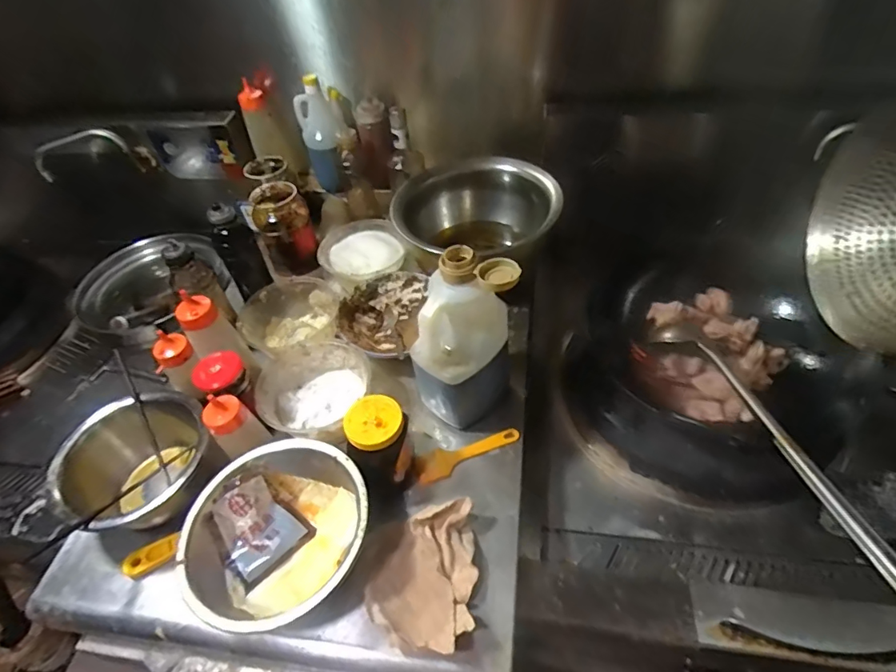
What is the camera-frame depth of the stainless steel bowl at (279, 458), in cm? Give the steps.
Edge pixels: (274, 441), (274, 630)
True span parallel to the image plane ≈ 23.2 cm
Span in the image = 630 − 441 = 189 px
Focal length ≈ 500 px
Depth = focal length × true span ÷ span in the image = 500 × 23.2 ÷ 189 = 61.4 cm
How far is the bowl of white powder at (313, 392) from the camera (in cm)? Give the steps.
Edge pixels: (254, 387), (370, 387)
True span parallel to the image plane ≈ 17.3 cm
Span in the image = 370 − 254 = 116 px
Depth = focal length × true span ÷ span in the image = 500 × 17.3 ÷ 116 = 74.6 cm
